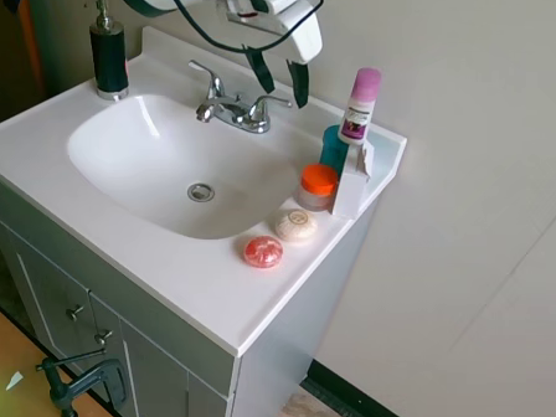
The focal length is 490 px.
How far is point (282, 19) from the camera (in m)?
0.63
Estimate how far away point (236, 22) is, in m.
0.74
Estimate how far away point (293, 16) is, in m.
0.63
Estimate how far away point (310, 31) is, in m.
0.64
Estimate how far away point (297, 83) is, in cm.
72.8
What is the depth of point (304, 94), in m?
0.75
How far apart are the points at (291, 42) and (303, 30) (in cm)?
2.6
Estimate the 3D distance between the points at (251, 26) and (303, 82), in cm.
11.3
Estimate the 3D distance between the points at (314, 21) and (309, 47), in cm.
3.3
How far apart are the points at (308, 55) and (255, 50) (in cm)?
14.3
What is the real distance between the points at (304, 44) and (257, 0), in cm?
8.3
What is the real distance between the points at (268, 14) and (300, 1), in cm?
4.3
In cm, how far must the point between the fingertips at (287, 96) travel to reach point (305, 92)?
5.5
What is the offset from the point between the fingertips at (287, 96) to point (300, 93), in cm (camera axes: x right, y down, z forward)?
1.2, 1.0, -5.6
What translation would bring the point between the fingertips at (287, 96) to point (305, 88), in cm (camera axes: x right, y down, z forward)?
1.9, 0.2, -5.6
